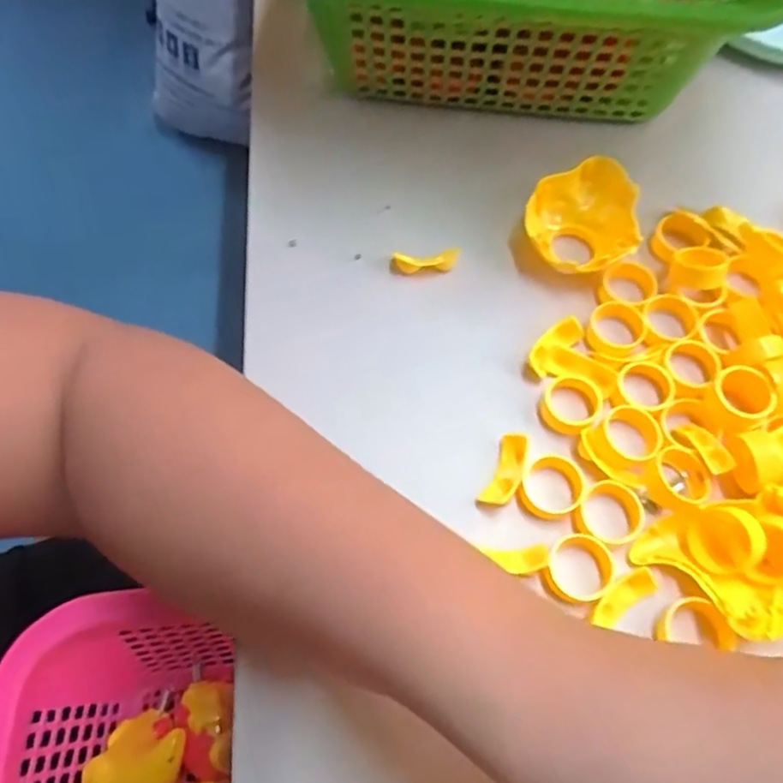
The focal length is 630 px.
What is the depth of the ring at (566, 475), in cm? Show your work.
Endpoints: (517, 490), (583, 490)
Actual span ≈ 2.8 cm
Span in pixels = 583 − 517 = 66 px
Depth = focal length × actual span ÷ span in pixels = 630 × 2.8 ÷ 66 = 26.7 cm
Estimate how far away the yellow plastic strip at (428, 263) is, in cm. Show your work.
Endpoints: (389, 265), (456, 260)
Actual span ≈ 3.4 cm
Span in pixels = √((456 − 389)² + (265 − 260)²) = 67 px
Depth = focal length × actual span ÷ span in pixels = 630 × 3.4 ÷ 67 = 32.0 cm
